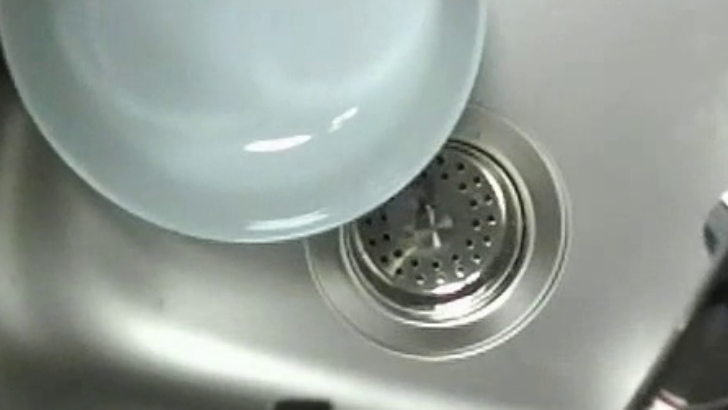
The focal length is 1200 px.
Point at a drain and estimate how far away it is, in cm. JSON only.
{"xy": [435, 273], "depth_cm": 55.5}
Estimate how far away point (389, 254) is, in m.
0.549
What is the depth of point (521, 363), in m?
0.573
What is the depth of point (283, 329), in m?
0.556
